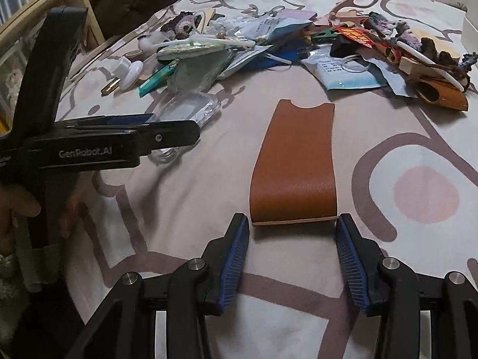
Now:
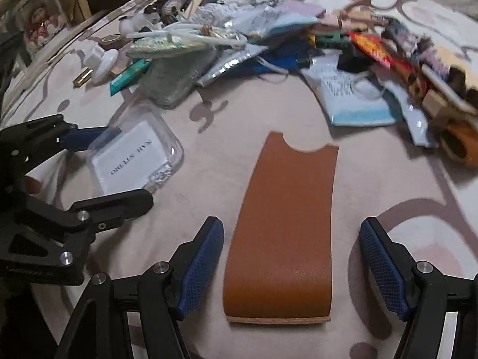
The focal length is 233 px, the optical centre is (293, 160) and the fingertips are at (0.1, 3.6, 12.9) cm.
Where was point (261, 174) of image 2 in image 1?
[275, 126]
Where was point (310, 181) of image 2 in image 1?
[313, 127]
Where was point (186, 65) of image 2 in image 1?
[208, 65]
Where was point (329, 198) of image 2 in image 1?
[329, 137]
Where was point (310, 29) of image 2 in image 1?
[306, 31]
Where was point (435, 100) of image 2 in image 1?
[407, 61]
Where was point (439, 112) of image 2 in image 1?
[412, 69]
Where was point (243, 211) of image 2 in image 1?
[262, 151]
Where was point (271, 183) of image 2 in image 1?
[283, 129]
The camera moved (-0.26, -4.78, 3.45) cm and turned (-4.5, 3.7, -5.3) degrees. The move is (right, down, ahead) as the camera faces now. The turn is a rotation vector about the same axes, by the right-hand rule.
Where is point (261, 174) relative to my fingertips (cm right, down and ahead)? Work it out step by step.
Match in image 1: (275, 126)
Lens distortion: small
With the camera's turn undone = (275, 126) rotated by (4.5, -3.7, 5.3) degrees = (264, 105)
Disparity in y = 105 − 174 = -69 px
Pixels from centre = 105 − 160 = -55 px
Depth = (focal length × move down − pixels from centre × move ahead) / disparity = (233 × (-4.78) − (-55) × 3.45) / (-69) = (-1113.74 − (-189.75)) / (-69) = -923.99 / (-69) = 13.4 cm
Right of the camera = (x − centre x) × depth / focal length = (261 − 293) × 13.4 / 233 = -1.8 cm
Down from the camera = (y − centre y) × depth / focal length = (174 − 160) × 13.4 / 233 = 0.8 cm
Offset = (right, down, depth) − fingertips = (-1.8, 0.8, 13.4) − (0.1, 3.6, 12.9) = (-1.9, -2.8, 0.5) cm
Would the fingertips close on that exact spot? no
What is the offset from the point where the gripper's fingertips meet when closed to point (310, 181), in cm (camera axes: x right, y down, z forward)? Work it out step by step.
Match in image 1: (313, 127)
Lens distortion: small
With the camera's turn undone = (313, 127) rotated by (4.5, -3.7, 5.3) degrees = (302, 110)
Disparity in y = 110 − 181 = -71 px
Pixels from centre = 110 − 160 = -50 px
Depth = (focal length × move down − pixels from centre × move ahead) / disparity = (233 × (-4.78) − (-50) × 3.45) / (-71) = (-1113.74 − (-172.5)) / (-71) = -941.24 / (-71) = 13.3 cm
Right of the camera = (x − centre x) × depth / focal length = (310 − 293) × 13.3 / 233 = 1.0 cm
Down from the camera = (y − centre y) × depth / focal length = (181 − 160) × 13.3 / 233 = 1.2 cm
Offset = (right, down, depth) − fingertips = (1.0, 1.2, 13.3) − (0.1, 3.6, 12.9) = (0.9, -2.4, 0.4) cm
Would the fingertips close on that exact spot? no
